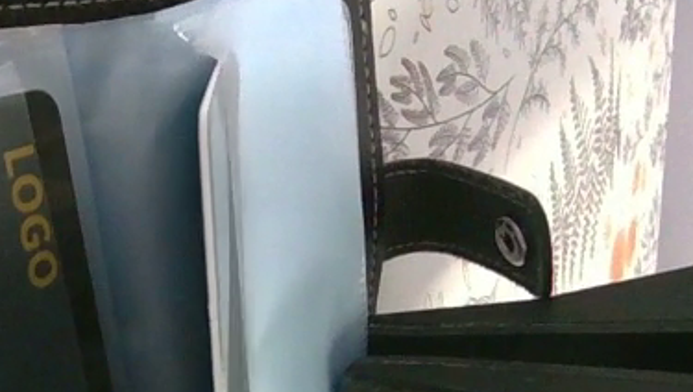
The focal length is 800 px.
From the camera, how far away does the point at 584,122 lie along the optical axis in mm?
357

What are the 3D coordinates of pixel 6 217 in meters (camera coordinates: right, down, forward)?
(-0.034, 0.002, 0.076)

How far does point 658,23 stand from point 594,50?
160 mm

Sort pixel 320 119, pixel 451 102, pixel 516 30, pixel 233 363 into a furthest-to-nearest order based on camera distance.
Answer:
pixel 516 30 → pixel 451 102 → pixel 320 119 → pixel 233 363

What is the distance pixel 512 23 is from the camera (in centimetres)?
25.6

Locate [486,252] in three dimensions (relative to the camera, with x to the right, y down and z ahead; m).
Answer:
(0.026, 0.011, 0.158)

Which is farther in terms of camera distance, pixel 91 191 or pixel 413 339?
pixel 413 339

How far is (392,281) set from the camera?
0.630 ft

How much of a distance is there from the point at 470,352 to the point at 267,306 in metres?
0.05

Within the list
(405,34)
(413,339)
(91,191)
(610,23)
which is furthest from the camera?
(610,23)

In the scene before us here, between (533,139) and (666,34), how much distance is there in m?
0.28

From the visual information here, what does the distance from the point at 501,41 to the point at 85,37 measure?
18.0 cm

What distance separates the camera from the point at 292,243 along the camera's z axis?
0.12 m

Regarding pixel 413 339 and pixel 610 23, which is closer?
pixel 413 339

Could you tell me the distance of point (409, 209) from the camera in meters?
0.16

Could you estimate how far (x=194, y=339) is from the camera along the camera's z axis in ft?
0.33

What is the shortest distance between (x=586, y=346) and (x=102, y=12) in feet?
0.34

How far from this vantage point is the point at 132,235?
0.09 metres

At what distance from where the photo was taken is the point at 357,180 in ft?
0.47

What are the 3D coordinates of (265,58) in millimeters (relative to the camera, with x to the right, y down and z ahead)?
(-12, -19, 113)

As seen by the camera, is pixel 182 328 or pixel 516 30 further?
pixel 516 30

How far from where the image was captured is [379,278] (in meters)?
0.19

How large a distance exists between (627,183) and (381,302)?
309mm
